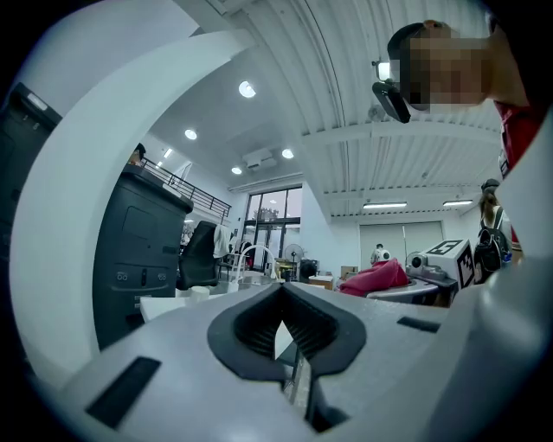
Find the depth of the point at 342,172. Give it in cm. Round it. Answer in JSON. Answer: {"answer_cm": 253}
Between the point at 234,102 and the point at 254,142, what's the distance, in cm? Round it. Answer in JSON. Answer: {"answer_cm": 165}
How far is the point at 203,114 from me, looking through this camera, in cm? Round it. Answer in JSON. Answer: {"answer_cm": 328}
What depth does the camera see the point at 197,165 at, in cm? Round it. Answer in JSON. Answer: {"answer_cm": 564}
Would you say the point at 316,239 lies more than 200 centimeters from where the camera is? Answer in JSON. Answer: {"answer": true}
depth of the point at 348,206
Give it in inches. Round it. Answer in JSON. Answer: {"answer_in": 153}
